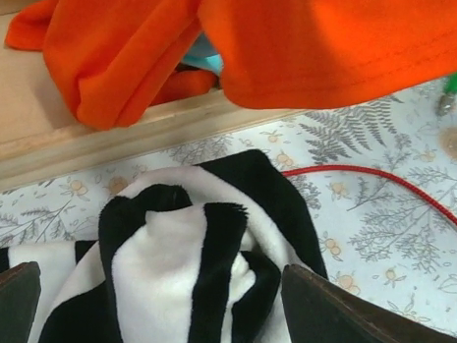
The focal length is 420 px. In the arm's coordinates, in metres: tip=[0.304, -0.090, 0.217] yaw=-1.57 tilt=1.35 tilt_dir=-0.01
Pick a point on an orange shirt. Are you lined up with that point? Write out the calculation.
Orange shirt: pixel (328, 41)
Where the gripper would land if it went straight down: (156, 330)
Gap right in the image ≈ 0.061 m
Gap up in the image ≈ 0.078 m
Image right, in the arm's axes = (cos(yaw), sin(yaw)) = (cos(-1.57), sin(-1.57)) = (0.001, -1.000)
Image up, in the arm's axes = (-sin(yaw), cos(yaw)) = (1.000, 0.001)
Move = gap right × image right + gap up × image up = 0.061 × (0.001, -1.000) + 0.078 × (1.000, 0.001) = (0.078, -0.061) m
New position = tip + move = (0.304, -0.090) + (0.078, -0.061) = (0.382, -0.151) m
Length of the move = √(0.078² + (-0.061)²) = 0.099 m
Lined up (within 0.02 m)? 0.099 ≥ 0.02, so no
